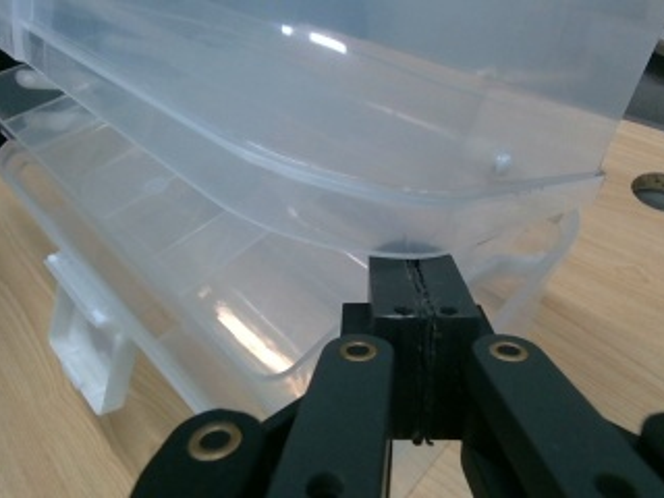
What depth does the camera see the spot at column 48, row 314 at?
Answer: 34.4 centimetres
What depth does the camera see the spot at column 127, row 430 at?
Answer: 27.1 centimetres
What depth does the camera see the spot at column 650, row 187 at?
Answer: 34.7 centimetres
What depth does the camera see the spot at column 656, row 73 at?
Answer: 152.4 centimetres
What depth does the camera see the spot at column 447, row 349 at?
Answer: 8.0 centimetres
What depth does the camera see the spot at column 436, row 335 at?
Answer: 7.9 centimetres
